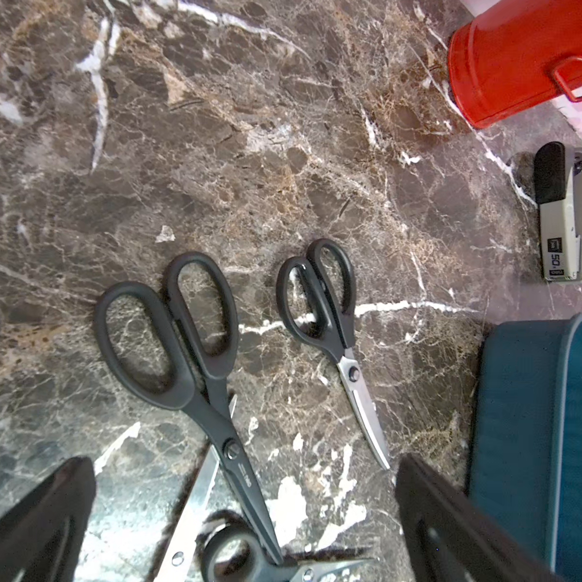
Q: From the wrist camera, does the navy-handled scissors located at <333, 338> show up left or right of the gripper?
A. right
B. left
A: A
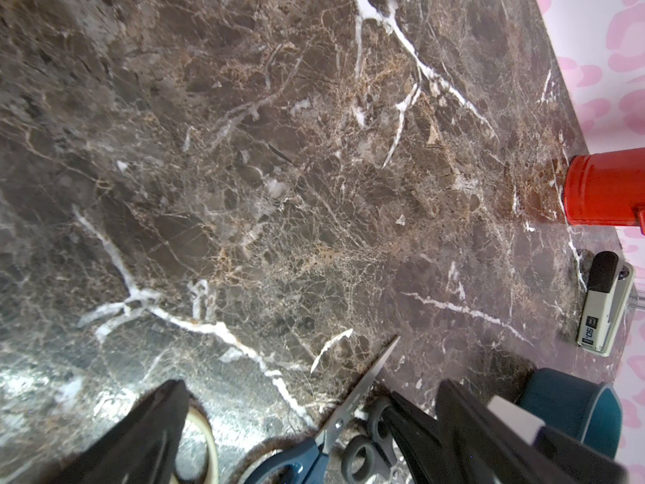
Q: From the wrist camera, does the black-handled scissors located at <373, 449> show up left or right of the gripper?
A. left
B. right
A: B
